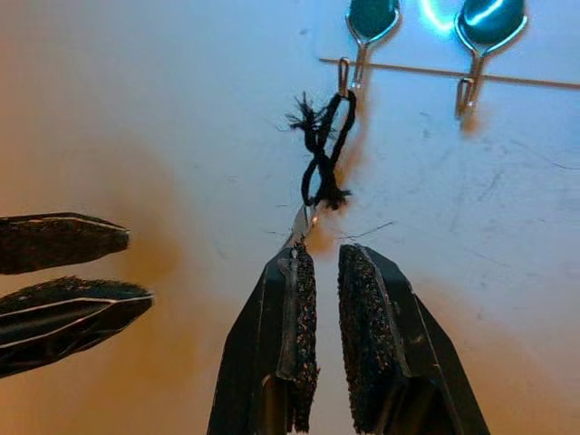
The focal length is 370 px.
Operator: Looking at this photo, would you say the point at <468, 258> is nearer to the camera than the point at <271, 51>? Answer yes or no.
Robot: Yes.
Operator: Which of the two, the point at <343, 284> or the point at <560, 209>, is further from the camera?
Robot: The point at <560, 209>.
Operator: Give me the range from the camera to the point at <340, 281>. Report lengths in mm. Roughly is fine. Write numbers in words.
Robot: One hundred six millimetres.
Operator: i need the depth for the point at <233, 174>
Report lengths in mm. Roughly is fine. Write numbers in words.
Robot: One hundred eighty-four millimetres.
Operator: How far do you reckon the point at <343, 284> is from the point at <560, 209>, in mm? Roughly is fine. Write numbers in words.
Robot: Eighty-two millimetres.
